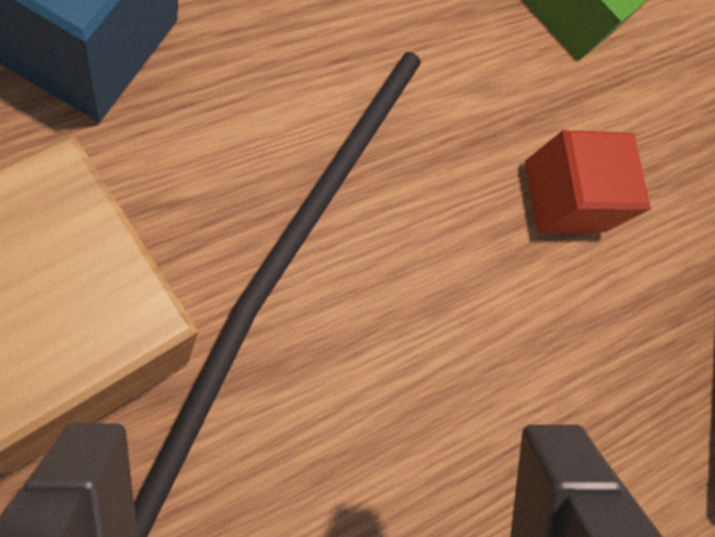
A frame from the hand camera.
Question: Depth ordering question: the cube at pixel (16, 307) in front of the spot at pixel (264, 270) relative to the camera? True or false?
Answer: True.

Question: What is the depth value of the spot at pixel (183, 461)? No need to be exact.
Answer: It's roughly 15 centimeters from the lens.

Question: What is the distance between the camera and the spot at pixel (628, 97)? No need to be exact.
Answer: That's 23 centimeters.

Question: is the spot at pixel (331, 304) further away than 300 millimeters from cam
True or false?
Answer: False.

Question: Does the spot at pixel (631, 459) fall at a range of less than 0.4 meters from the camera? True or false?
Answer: True.

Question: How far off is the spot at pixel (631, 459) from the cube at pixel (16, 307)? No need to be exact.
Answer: approx 16 centimeters

